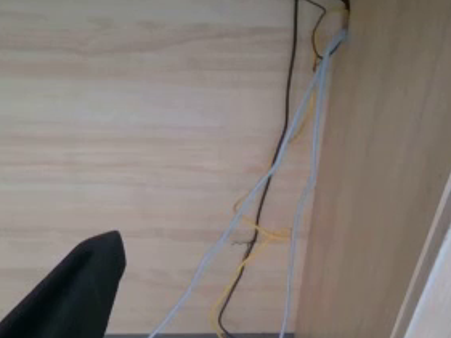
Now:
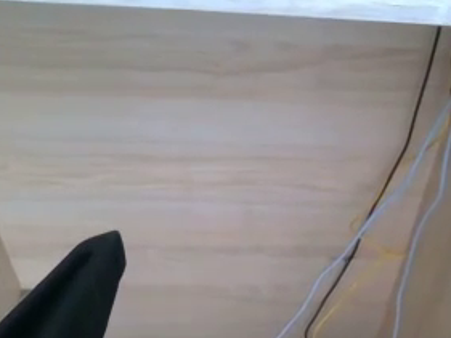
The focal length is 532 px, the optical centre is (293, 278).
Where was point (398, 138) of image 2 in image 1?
[276, 119]
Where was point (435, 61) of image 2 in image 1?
[299, 38]
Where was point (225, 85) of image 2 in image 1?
[93, 65]
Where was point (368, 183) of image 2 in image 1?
[255, 165]
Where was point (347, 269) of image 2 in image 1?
[251, 254]
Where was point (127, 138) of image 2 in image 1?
[5, 118]
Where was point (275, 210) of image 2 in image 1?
[166, 193]
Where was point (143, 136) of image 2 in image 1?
[21, 117]
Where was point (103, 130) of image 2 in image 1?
out of view
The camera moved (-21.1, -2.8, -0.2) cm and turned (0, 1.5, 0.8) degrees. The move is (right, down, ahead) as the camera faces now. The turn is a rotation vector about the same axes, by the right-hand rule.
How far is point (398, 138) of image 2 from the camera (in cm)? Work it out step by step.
Same point in image 1: (276, 119)
Lens distortion: small
With the camera's turn undone = (276, 119) rotated by (0, -1.5, -0.8) degrees = (260, 119)
Disparity in x = 260 - 398 = -138 px
Pixels from centre = 260 - 293 = -33 px
Depth = (focal length * move right - pixels from centre * move ahead) / disparity = (532 * (-21.1) - (-33) * (-0.2)) / (-138) = (-11225.2 - 6.6) / (-138) = -11231.8 / (-138) = 81.4 cm
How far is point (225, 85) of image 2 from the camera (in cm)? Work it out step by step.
Same point in image 1: (93, 65)
Lens distortion: small
With the camera's turn undone = (93, 65) rotated by (0, -1.5, -0.8) degrees = (74, 66)
Disparity in x = 74 - 225 = -151 px
Pixels from centre = 74 - 293 = -219 px
Depth = (focal length * move right - pixels from centre * move ahead) / disparity = (532 * (-21.1) - (-219) * (-0.2)) / (-151) = (-11225.2 - 43.8) / (-151) = -11269 / (-151) = 74.6 cm
